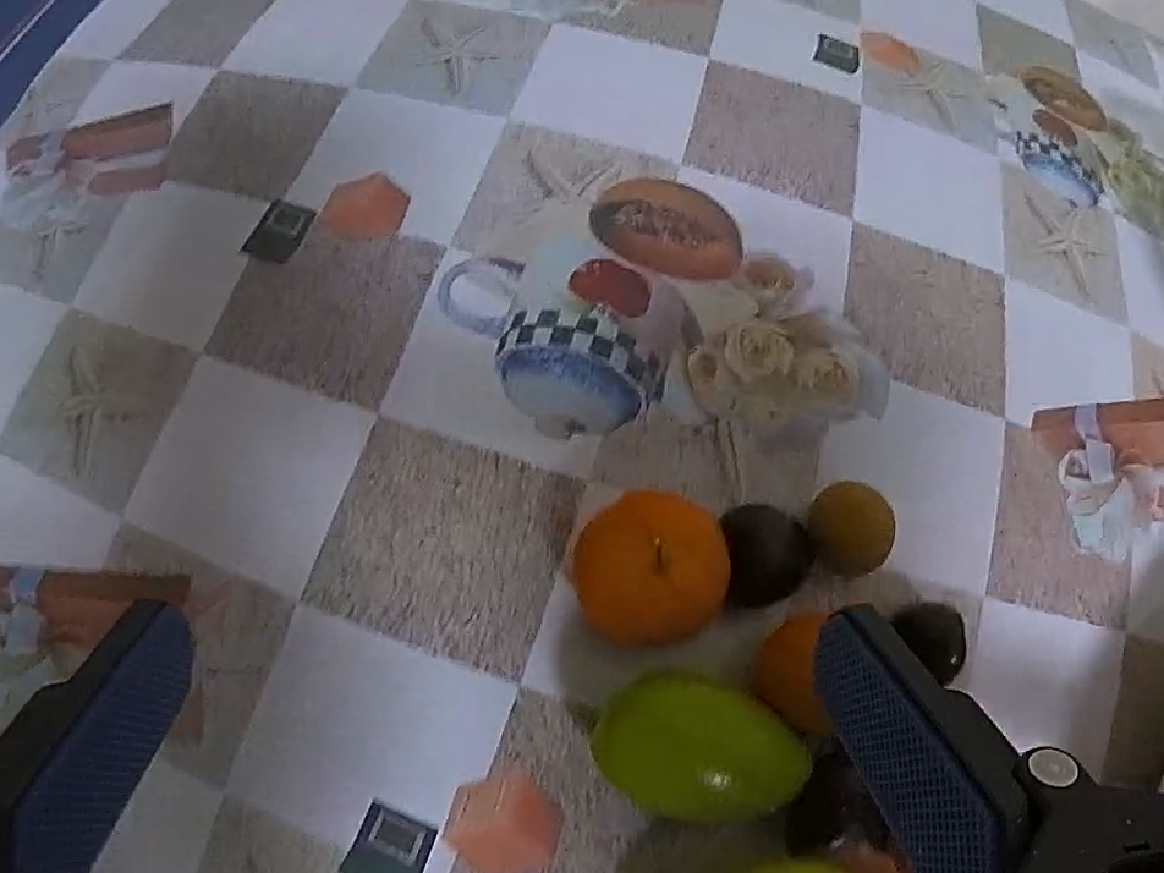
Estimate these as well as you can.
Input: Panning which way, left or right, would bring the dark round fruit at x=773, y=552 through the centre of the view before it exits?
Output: right
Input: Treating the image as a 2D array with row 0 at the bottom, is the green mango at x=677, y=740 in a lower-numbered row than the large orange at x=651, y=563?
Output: yes
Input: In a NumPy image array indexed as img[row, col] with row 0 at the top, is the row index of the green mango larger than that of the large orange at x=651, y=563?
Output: yes
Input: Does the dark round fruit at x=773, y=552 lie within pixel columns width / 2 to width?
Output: yes
